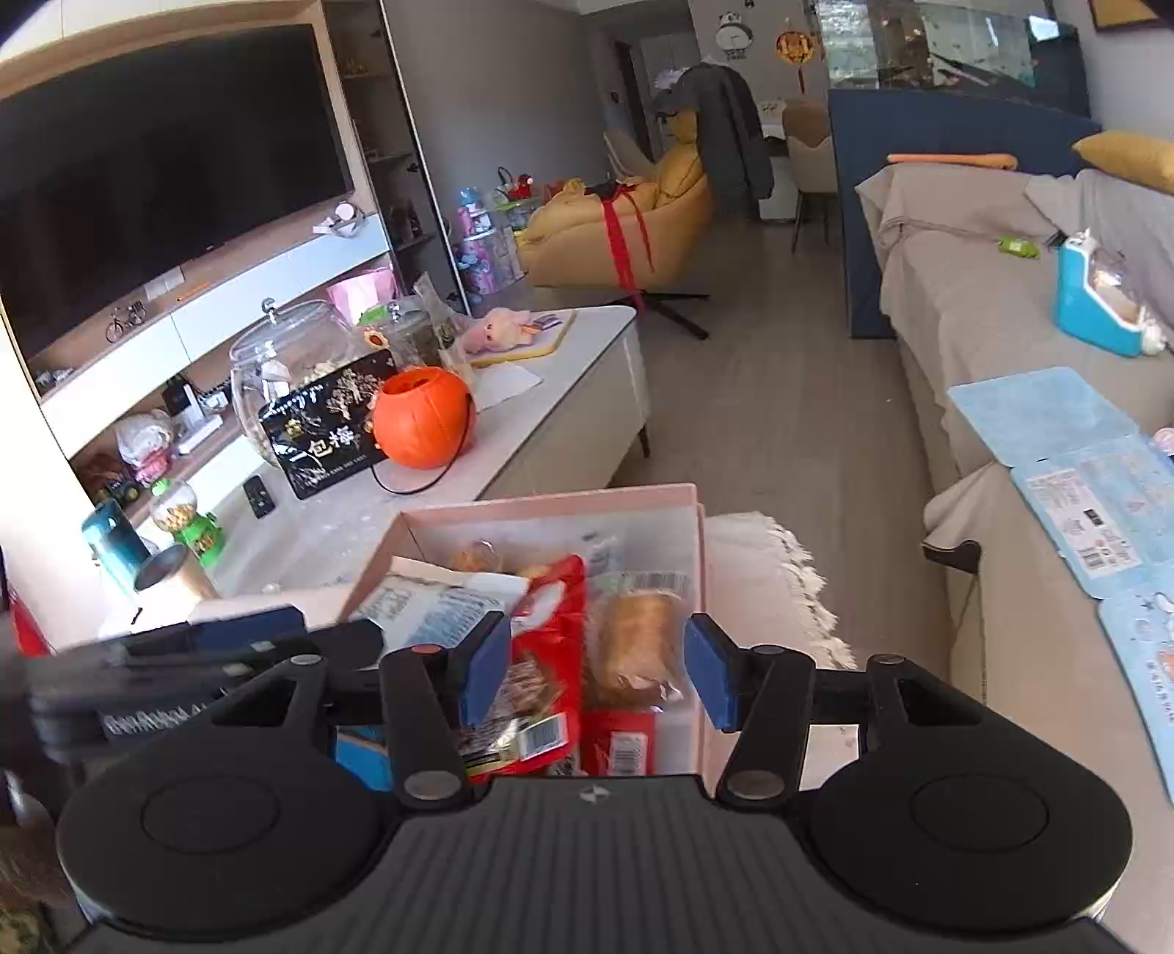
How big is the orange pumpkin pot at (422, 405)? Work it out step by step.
Real size ≈ 14.1 cm
Edges: (399, 464), (442, 370)
Apparent size = √((442 - 399)² + (464 - 370)²) = 103 px
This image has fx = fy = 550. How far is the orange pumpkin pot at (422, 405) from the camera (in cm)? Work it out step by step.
Distance from the camera = focal length · real size / apparent size = 550 · 14.1 / 103 = 75.3 cm
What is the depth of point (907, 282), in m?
1.15
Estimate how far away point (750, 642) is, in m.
0.28
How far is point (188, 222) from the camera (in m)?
1.38
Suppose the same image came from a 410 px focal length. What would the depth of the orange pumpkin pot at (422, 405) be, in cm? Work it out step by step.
Distance from the camera = focal length · real size / apparent size = 410 · 14.1 / 103 = 56.1 cm
